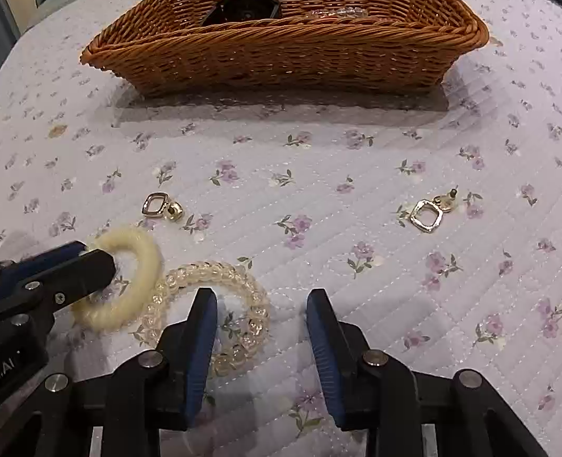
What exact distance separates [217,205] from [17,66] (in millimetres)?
584

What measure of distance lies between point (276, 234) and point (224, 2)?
199 mm

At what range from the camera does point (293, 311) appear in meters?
0.12

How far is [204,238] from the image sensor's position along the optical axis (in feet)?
0.49

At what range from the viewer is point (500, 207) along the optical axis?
5.46 inches

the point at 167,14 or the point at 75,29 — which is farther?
the point at 75,29

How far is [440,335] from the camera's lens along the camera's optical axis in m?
0.11

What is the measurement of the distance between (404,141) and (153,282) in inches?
6.13

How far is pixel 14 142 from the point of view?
226 millimetres

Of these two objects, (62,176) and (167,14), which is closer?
(62,176)

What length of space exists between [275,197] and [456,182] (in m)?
0.10

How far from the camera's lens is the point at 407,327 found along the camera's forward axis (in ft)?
0.37

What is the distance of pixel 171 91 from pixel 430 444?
0.893 ft

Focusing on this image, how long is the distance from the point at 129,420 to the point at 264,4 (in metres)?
0.27

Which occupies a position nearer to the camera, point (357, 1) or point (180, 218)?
point (180, 218)

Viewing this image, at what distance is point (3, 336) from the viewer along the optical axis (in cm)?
6.5

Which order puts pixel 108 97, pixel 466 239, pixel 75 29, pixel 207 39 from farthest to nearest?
pixel 75 29 → pixel 108 97 → pixel 207 39 → pixel 466 239

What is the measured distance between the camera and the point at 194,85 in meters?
0.22

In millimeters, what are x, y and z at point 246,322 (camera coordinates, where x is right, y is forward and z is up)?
(-13, 123, -37)

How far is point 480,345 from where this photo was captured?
104 mm

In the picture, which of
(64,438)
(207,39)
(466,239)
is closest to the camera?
(64,438)

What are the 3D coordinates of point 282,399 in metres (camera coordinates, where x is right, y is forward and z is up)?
(0.001, 0.103, -0.061)

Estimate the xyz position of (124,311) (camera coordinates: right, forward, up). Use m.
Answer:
(-0.070, 0.130, -0.038)
